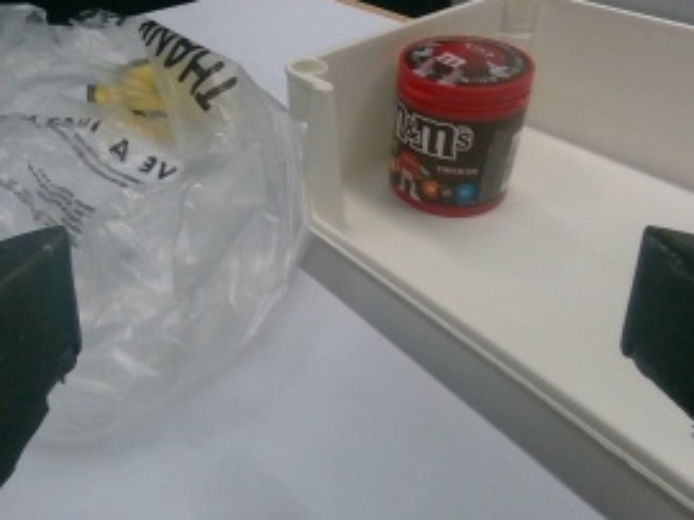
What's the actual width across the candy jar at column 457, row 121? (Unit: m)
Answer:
0.06 metres.
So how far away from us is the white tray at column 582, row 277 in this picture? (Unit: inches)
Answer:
10 inches.
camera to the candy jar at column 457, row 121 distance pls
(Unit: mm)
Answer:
255 millimetres.
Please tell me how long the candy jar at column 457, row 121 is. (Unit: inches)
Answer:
4 inches.
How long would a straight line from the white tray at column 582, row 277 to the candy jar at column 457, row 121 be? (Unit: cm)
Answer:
9 centimetres.
